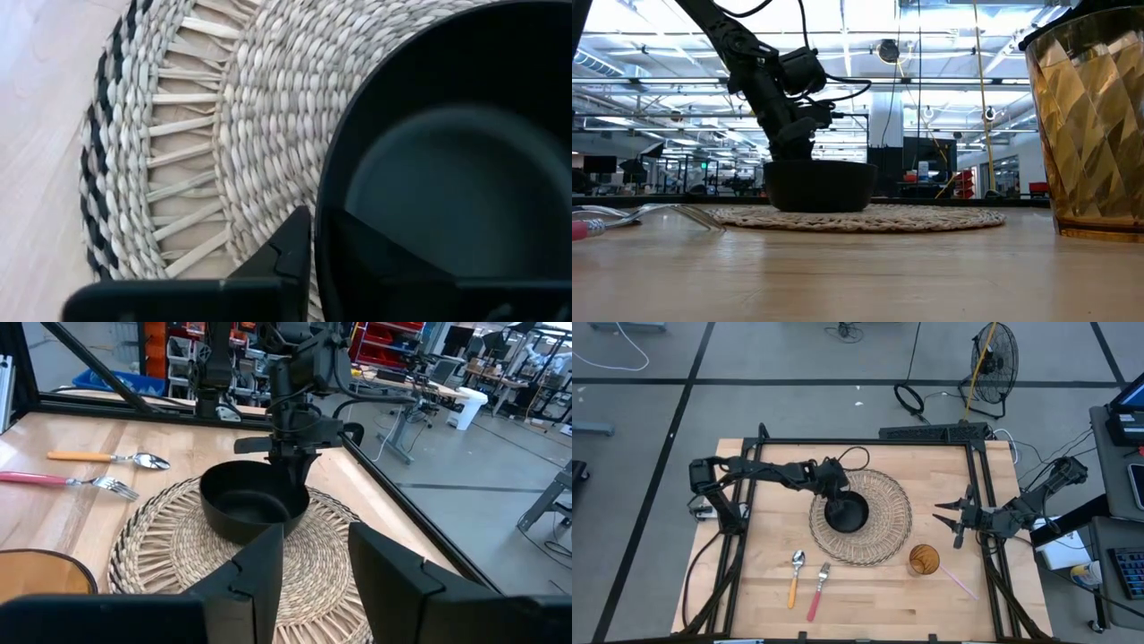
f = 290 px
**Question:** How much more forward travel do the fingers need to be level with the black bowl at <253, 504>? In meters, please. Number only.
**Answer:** 0.346

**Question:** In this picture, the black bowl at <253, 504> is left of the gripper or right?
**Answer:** left

